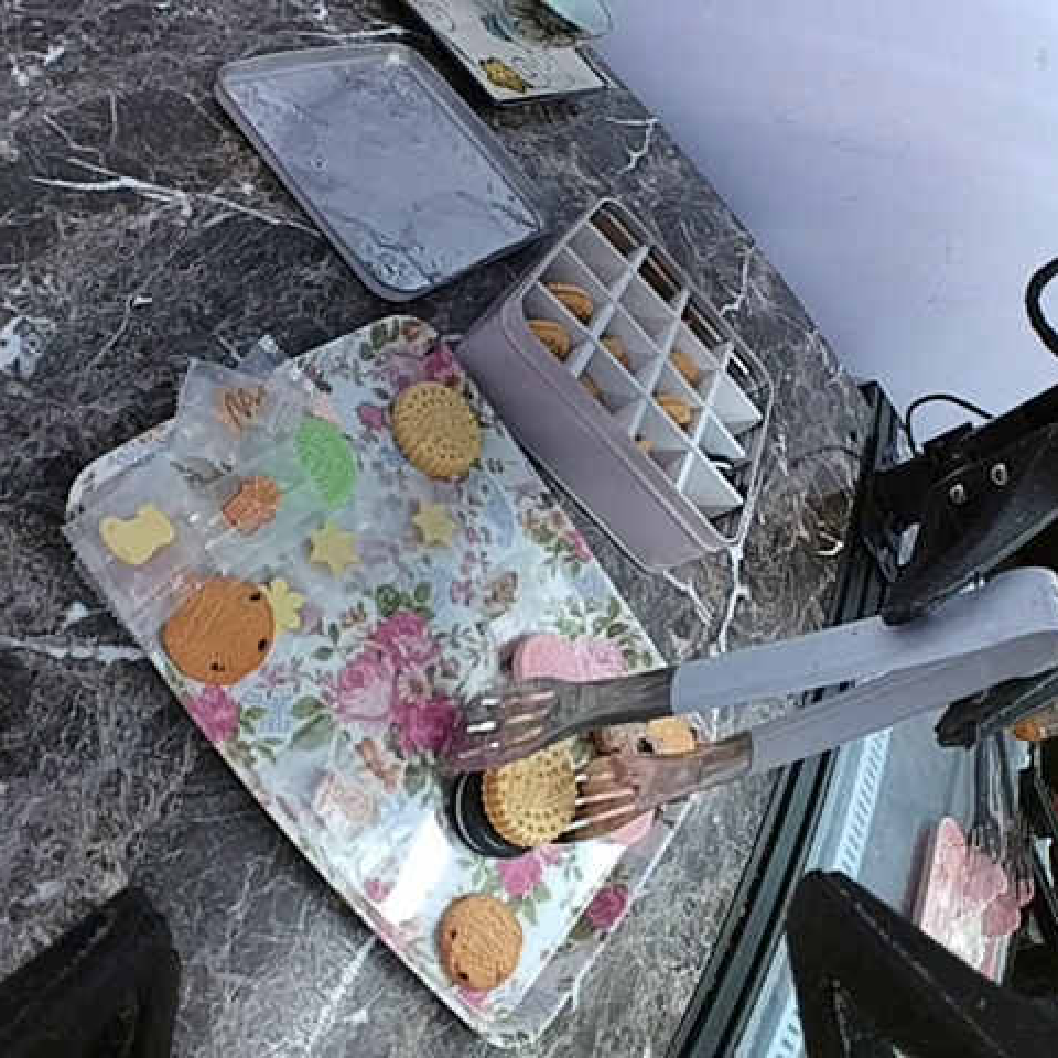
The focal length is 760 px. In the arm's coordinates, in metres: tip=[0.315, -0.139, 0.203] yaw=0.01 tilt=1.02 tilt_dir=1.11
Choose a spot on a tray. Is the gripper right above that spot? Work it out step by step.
Tray: at (360, 662)
Spot straight below the gripper: (164, 879)
Offset right in the image ~ 0.072 m
Offset up in the image ~ 0.093 m
Image right, in the arm's axes = (cos(yaw), sin(yaw)) = (cos(0.01), sin(0.01)) = (1.000, 0.010)
Image up, in the arm's axes = (-sin(yaw), cos(yaw)) = (-0.010, 1.000)
Move = offset right * image right + offset up * image up = 0.072 * (1.000, 0.010) + 0.093 * (-0.010, 1.000) = (0.071, 0.094) m
Goal = tip + move = (0.315, -0.139) + (0.071, 0.094) = (0.386, -0.045) m
Distance to move = sqrt(0.071**2 + 0.094**2) = 0.118 m
Lined up (within 0.02 m)? 0.118 >= 0.02, so no
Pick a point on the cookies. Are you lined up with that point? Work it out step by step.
Cookies: at (532, 794)
Spot straight below the gripper: (164, 879)
Offset right in the image ~ 0.142 m
Offset up in the image ~ 0.041 m
Image right, in the arm's axes = (cos(yaw), sin(yaw)) = (cos(0.01), sin(0.01)) = (1.000, 0.010)
Image up, in the arm's axes = (-sin(yaw), cos(yaw)) = (-0.010, 1.000)
Move = offset right * image right + offset up * image up = 0.142 * (1.000, 0.010) + 0.041 * (-0.010, 1.000) = (0.142, 0.042) m
Goal = tip + move = (0.315, -0.139) + (0.142, 0.042) = (0.457, -0.097) m
Distance to move = sqrt(0.142**2 + 0.042**2) = 0.148 m
Lined up (within 0.02 m)? 0.148 >= 0.02, so no
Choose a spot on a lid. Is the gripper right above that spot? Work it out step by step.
Lid: at (378, 159)
Spot straight below the gripper: (164, 879)
Offset right in the image ~ 0.059 m
Offset up in the image ~ 0.397 m
Image right, in the arm's axes = (cos(yaw), sin(yaw)) = (cos(0.01), sin(0.01)) = (1.000, 0.010)
Image up, in the arm's axes = (-sin(yaw), cos(yaw)) = (-0.010, 1.000)
Move = offset right * image right + offset up * image up = 0.059 * (1.000, 0.010) + 0.397 * (-0.010, 1.000) = (0.055, 0.398) m
Goal = tip + move = (0.315, -0.139) + (0.055, 0.398) = (0.370, 0.259) m
Distance to move = sqrt(0.055**2 + 0.398**2) = 0.402 m
Lined up (within 0.02 m)? 0.402 >= 0.02, so no
